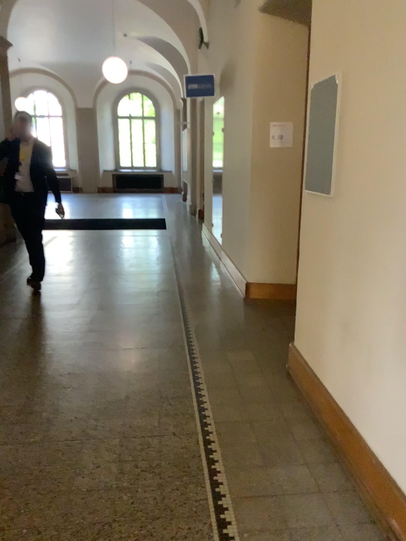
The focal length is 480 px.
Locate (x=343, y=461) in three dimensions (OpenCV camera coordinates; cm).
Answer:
(66, 90, 227)

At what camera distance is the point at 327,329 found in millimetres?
2571

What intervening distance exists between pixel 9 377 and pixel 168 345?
116cm

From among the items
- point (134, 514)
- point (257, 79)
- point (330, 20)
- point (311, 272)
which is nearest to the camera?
point (134, 514)

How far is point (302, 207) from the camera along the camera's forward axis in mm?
3022

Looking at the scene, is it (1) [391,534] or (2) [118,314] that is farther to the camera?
(2) [118,314]

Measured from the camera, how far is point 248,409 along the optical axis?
280 cm

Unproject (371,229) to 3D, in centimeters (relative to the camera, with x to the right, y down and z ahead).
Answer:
(70, -17, 200)

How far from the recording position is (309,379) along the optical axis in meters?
2.82

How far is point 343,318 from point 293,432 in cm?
70

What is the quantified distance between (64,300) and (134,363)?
5.68 feet

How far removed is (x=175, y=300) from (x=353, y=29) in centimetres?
320

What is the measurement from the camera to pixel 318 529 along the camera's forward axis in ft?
6.24

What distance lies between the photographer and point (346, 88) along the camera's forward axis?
7.40 ft

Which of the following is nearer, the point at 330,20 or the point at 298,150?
the point at 330,20

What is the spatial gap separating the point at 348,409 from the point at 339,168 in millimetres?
1176

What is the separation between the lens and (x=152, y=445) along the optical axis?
244 cm

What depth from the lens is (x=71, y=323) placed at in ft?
13.8

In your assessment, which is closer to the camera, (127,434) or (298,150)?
(127,434)

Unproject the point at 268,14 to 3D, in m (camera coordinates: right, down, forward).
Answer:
(0.57, -2.24, 4.19)

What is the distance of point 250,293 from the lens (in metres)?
4.88

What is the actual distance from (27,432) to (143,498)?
85cm

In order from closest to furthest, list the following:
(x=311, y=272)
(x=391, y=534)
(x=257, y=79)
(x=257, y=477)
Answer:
(x=391, y=534) → (x=257, y=477) → (x=311, y=272) → (x=257, y=79)
